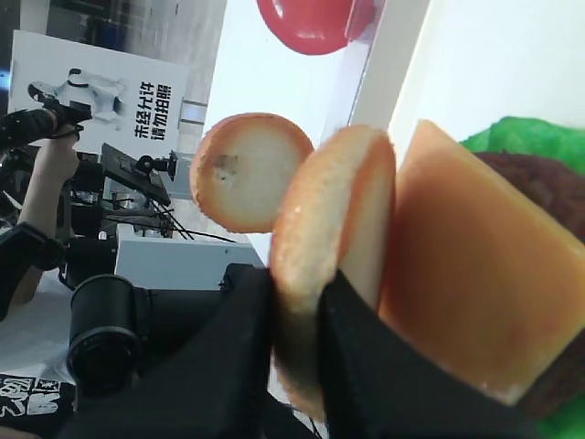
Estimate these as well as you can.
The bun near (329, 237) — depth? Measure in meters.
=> It's 0.109 m away.
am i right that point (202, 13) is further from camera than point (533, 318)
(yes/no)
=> yes
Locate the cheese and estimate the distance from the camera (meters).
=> (456, 294), 0.129 m
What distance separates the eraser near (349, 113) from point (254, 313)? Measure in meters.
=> There isn't an eraser in this view.
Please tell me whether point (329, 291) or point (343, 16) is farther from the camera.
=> Point (343, 16) is the more distant one.
